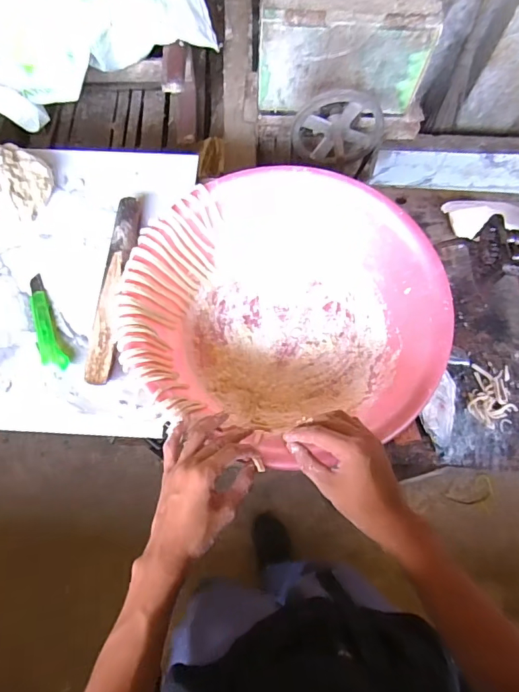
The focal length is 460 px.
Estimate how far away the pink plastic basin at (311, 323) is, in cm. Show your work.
Opposite edges: (116, 313), (455, 313)
Actual size ~ 47.7 cm
Size in the image = 455 - 116 = 339 px
Distance from the camera = focal length * actual size / size in the image = 460 * 47.7 / 339 = 64.7 cm
